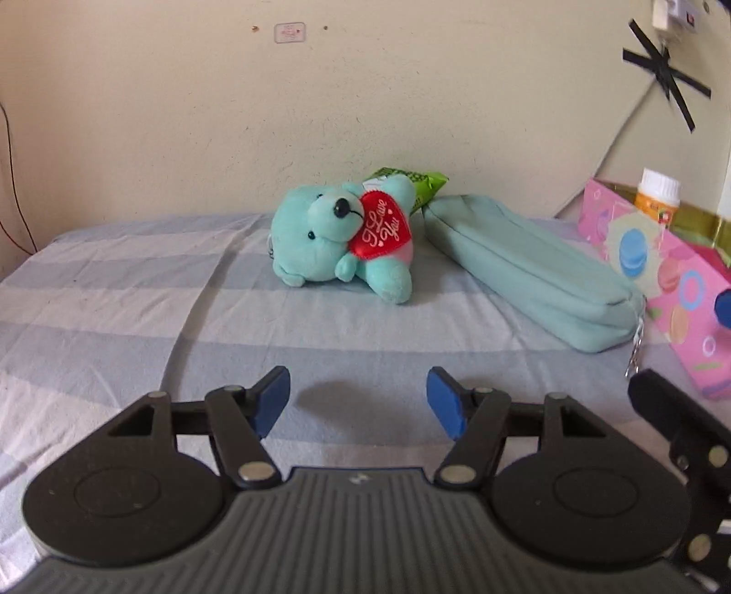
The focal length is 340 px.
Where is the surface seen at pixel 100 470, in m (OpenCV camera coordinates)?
(-0.054, 0.037, 0.049)

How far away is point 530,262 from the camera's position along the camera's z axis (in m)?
0.216

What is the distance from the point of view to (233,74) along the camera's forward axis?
0.312 metres

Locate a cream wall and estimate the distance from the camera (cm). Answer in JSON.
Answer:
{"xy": [229, 114], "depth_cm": 34.1}

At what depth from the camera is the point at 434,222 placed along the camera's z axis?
0.290 metres

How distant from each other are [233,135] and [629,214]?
0.439m

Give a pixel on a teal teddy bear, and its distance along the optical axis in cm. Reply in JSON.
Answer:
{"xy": [341, 237], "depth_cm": 22.2}

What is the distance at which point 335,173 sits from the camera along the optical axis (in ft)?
1.265

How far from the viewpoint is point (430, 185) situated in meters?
0.304

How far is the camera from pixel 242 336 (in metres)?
0.209

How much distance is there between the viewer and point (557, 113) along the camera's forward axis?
32.2 centimetres

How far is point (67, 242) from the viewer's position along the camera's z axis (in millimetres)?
367

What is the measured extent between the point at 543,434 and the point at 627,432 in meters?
0.125

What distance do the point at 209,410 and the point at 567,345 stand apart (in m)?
0.210

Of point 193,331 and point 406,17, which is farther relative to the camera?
point 406,17

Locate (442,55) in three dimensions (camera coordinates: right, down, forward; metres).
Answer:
(0.094, -0.262, 0.298)

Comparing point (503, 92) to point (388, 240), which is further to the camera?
point (503, 92)

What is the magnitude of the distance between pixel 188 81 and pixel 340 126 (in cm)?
19.8

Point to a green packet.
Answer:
[418,185]

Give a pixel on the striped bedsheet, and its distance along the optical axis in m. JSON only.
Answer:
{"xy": [114, 310], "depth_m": 0.232}

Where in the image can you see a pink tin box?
(663, 269)

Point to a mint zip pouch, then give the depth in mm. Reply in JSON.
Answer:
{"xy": [530, 269], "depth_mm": 209}

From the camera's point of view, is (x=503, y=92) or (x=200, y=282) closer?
(x=200, y=282)
